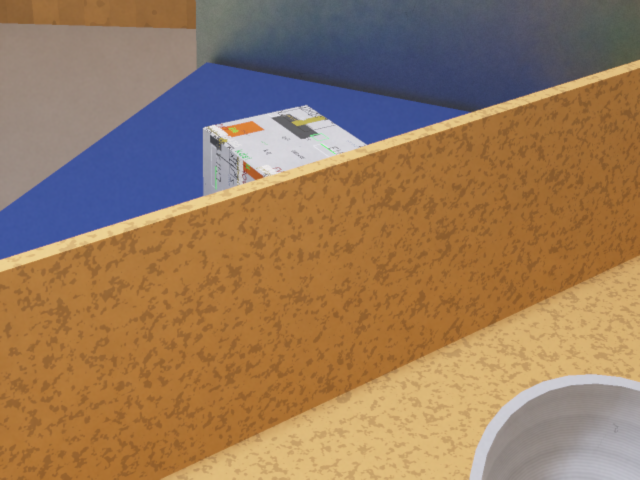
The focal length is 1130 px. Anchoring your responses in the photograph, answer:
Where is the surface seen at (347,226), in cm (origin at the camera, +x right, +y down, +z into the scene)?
(1.1, -0.5, 46.0)

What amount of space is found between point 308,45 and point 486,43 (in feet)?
0.435

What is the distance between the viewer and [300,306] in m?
0.463

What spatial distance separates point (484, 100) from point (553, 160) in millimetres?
268

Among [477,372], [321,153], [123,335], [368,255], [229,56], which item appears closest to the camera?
[123,335]

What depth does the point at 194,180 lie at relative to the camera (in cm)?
68.6

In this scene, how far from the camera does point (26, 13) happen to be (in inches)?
138.26

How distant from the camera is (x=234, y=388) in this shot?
0.458m

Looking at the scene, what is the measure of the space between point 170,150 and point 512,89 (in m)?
0.241

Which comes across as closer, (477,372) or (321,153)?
(477,372)

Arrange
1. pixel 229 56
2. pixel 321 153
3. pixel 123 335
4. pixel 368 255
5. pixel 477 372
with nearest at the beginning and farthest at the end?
1. pixel 123 335
2. pixel 368 255
3. pixel 477 372
4. pixel 321 153
5. pixel 229 56

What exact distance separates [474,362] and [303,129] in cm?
15.0

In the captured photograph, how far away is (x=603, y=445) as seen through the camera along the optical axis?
12.63 inches

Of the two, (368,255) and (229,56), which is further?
(229,56)

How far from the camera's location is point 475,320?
0.548 meters

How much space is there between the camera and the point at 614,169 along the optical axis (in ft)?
1.873

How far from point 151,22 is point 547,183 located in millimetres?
3136

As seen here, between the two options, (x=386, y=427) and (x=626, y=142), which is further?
(x=626, y=142)

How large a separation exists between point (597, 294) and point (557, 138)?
10.2 centimetres

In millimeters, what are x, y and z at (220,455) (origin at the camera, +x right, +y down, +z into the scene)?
(-41, 89, 467)

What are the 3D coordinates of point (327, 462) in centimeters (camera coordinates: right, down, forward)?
(0.3, 9.1, 46.6)

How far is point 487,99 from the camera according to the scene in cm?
79.3

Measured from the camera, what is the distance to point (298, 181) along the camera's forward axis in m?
0.432
